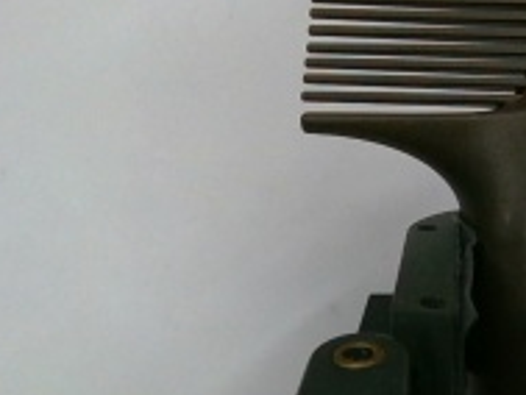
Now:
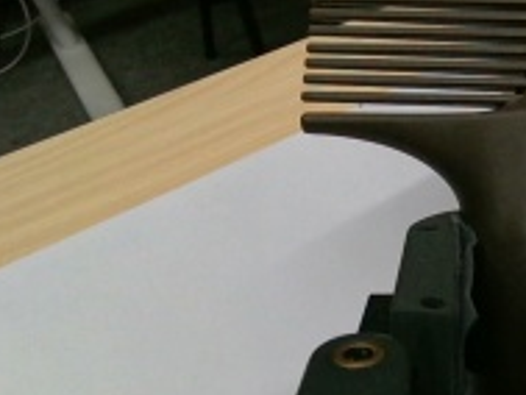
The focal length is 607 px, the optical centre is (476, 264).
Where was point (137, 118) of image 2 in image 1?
out of view
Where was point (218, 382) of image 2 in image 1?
out of view
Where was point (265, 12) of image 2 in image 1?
out of view
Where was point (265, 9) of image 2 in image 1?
out of view
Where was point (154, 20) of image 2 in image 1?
out of view
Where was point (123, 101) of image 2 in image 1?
out of view
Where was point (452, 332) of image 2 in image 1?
on the gripper
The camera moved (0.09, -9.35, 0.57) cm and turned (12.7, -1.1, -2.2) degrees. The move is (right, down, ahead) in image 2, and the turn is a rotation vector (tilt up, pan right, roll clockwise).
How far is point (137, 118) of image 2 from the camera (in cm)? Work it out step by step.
Same point in image 1: out of view, so can't triangulate
Estimated depth ≈ 32.8 cm
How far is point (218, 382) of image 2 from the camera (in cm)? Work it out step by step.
Same point in image 1: out of view, so can't triangulate
Estimated depth ≈ 21.2 cm
